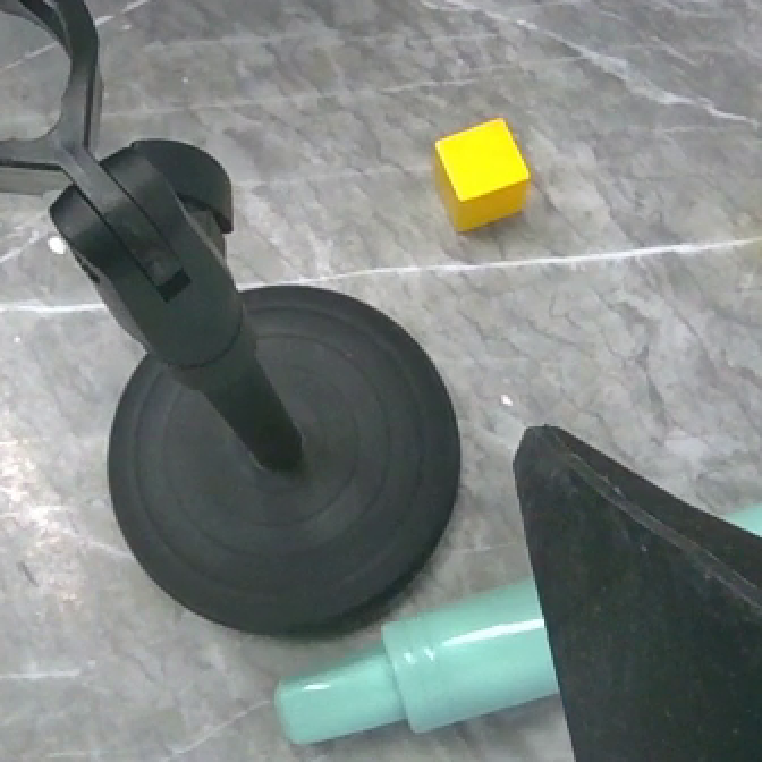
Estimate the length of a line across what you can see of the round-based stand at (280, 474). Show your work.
True size ≈ 11.2 cm
Opposite edges: (143, 567), (434, 371)
Size in the image = √((434 - 143)² + (567 - 371)²) = 351 px
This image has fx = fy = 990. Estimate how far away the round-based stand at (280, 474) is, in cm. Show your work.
Depth = focal length × true size / size in the image = 990 × 11.2 / 351 = 31.6 cm
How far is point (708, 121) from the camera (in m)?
0.350
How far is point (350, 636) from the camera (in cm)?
30.8
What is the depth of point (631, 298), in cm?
33.2
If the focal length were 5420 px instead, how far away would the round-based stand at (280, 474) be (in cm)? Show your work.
Depth = focal length × true size / size in the image = 5420 × 11.2 / 351 = 172.9 cm
